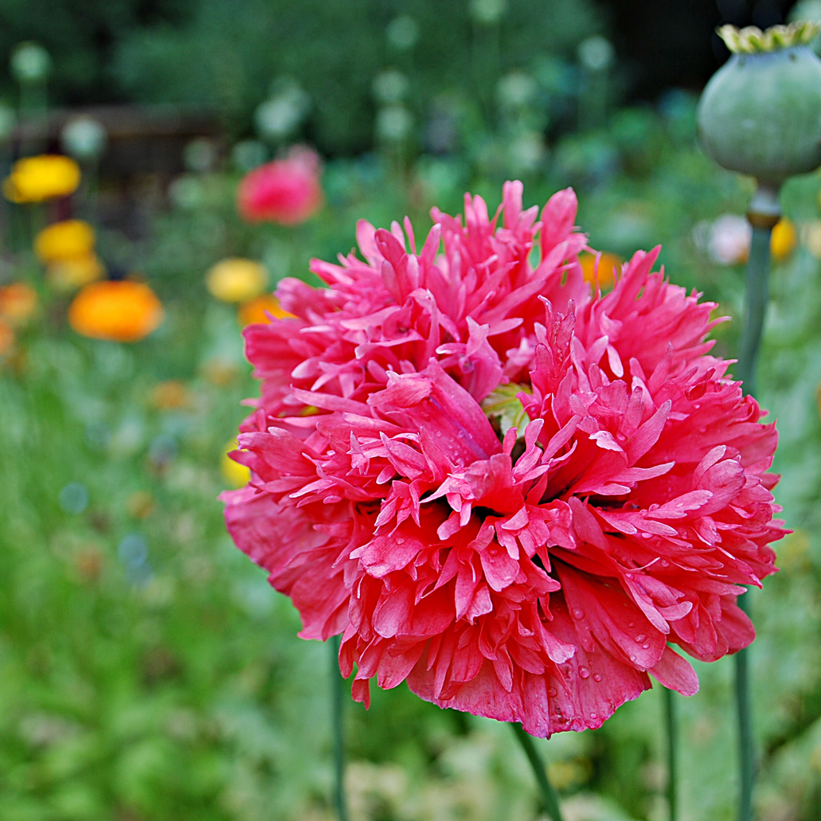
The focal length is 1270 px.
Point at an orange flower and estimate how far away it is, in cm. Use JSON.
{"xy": [115, 310], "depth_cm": 74.3}
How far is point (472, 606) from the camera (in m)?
0.297
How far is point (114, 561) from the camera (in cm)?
65.7
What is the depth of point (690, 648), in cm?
30.3
